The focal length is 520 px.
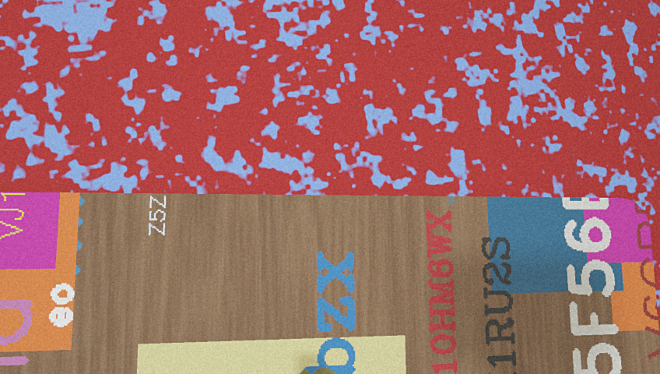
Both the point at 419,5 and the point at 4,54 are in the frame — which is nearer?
the point at 4,54

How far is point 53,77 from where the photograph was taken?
21.7 centimetres

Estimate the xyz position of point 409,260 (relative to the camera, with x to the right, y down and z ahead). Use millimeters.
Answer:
(35, 32, 228)

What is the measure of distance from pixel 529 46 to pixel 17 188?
9.39 inches

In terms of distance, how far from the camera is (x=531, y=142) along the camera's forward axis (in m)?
0.25

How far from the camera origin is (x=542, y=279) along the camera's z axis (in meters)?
0.24

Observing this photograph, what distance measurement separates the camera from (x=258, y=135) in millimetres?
227

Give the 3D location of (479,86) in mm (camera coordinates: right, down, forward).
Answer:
(71, -48, 246)

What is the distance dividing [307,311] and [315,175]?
58 mm

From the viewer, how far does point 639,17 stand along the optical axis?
0.27m

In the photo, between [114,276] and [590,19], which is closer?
[114,276]

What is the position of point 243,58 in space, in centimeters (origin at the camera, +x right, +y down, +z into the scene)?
(-3.9, -5.7, 23.0)

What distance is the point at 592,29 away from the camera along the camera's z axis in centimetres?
26.0

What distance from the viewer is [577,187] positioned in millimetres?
247

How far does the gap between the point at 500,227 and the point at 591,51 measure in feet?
0.34

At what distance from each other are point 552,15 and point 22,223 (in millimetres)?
259

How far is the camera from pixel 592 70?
0.843ft

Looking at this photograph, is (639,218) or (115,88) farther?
(639,218)

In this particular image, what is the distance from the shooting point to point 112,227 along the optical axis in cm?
21.1

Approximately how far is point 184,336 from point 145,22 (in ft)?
0.44

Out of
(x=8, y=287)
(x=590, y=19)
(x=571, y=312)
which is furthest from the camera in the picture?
(x=590, y=19)

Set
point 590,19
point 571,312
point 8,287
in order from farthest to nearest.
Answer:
1. point 590,19
2. point 571,312
3. point 8,287

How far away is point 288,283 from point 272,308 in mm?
12
